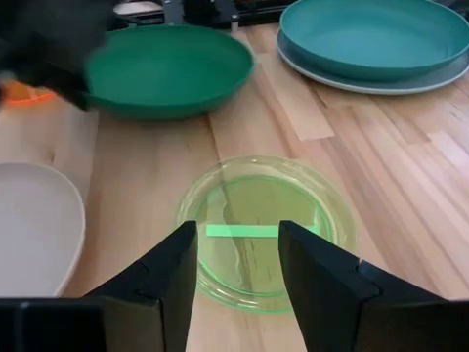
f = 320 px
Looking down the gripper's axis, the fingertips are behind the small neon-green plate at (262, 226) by 150 millimeters.
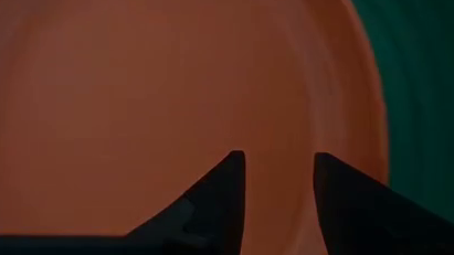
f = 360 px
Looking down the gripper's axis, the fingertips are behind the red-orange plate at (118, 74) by 60 millimeters.
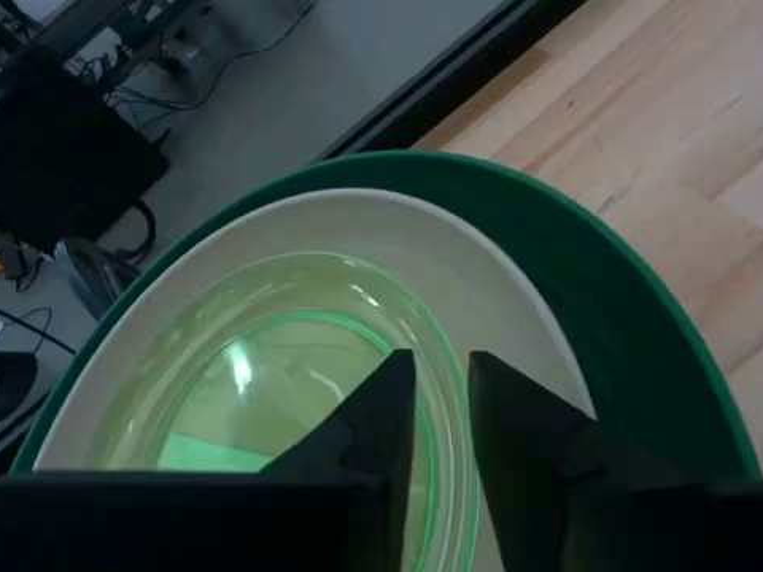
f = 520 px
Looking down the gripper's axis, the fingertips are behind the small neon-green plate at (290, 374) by 63 millimeters.
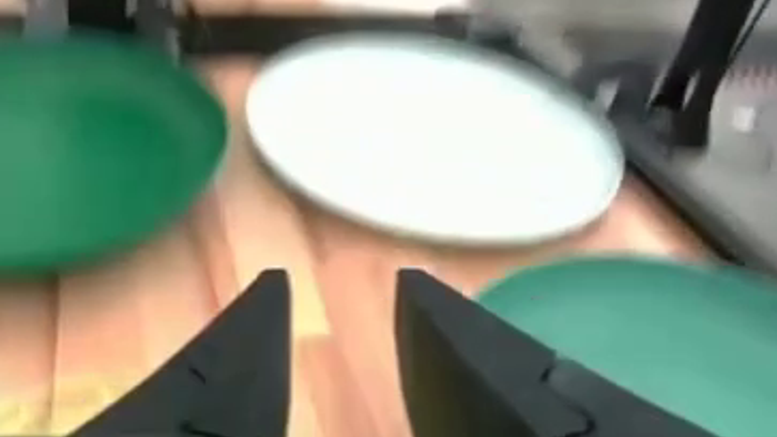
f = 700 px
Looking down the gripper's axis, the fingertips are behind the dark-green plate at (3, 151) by 318 millimeters.
